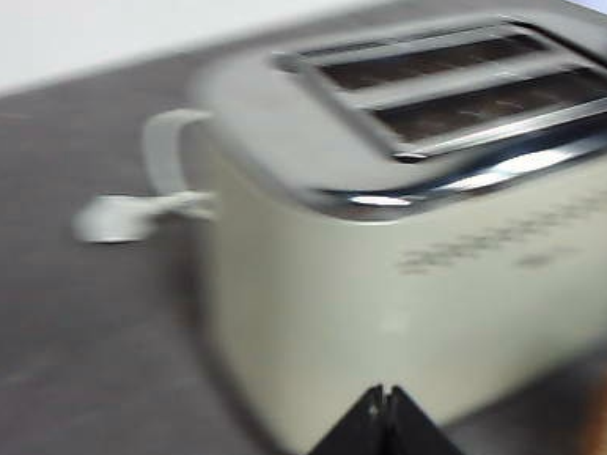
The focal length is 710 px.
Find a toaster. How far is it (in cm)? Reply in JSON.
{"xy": [433, 197], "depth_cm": 27.4}
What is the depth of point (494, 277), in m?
0.324
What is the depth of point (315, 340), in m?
0.310
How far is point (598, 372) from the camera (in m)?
0.457
